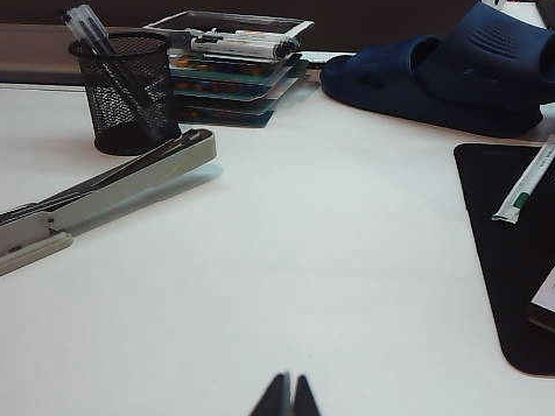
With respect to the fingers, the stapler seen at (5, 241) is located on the left.
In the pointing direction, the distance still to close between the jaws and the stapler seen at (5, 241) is 0.22 m.
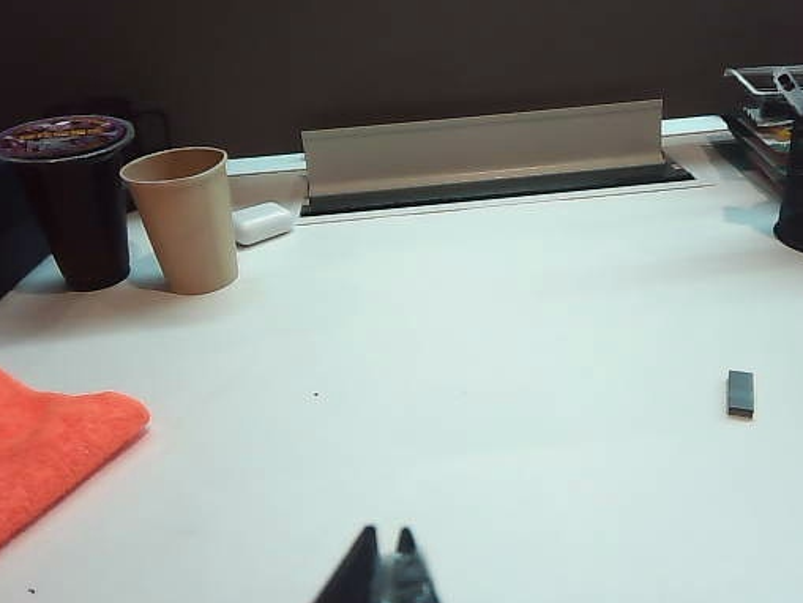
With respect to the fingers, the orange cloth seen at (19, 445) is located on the left.
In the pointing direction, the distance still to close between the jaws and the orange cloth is 0.21 m.
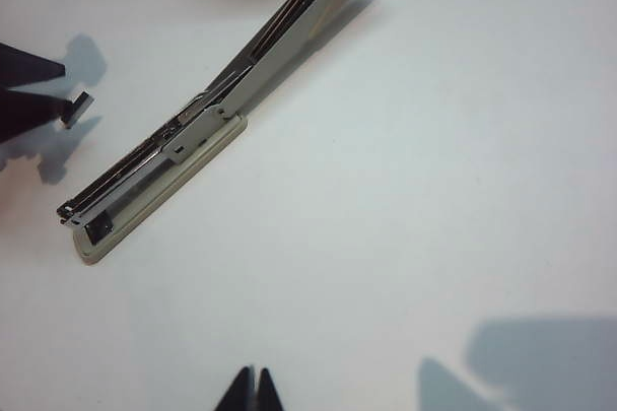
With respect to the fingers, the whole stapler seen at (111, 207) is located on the left.
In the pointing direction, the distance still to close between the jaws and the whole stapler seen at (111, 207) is 0.23 m.
